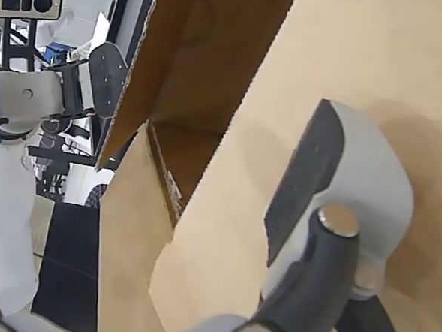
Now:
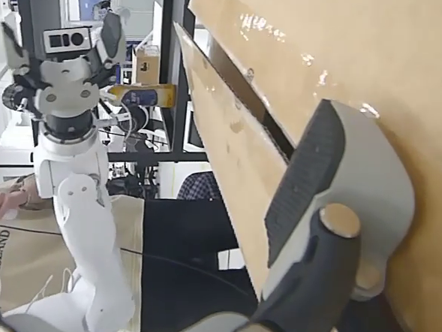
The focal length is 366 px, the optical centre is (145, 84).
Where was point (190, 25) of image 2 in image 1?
[136, 42]
